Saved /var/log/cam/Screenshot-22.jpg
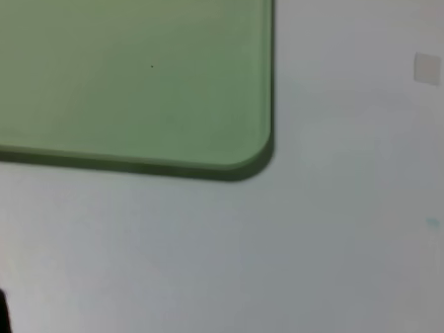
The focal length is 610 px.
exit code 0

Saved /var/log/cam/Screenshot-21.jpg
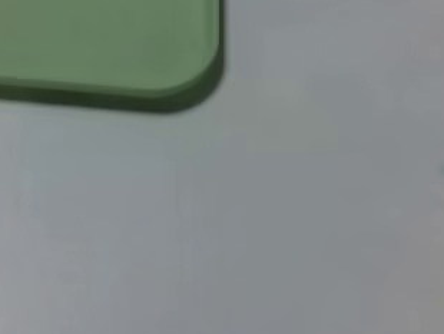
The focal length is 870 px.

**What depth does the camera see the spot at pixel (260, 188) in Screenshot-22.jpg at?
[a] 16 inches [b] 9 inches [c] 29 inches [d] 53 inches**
[a] 16 inches

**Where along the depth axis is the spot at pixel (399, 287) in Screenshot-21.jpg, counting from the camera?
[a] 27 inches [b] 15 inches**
[b] 15 inches

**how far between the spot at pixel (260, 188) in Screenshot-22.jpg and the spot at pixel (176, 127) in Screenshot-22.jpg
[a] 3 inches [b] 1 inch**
[a] 3 inches

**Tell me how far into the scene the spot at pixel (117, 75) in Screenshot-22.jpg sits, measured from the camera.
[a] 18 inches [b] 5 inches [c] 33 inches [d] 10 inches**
[a] 18 inches

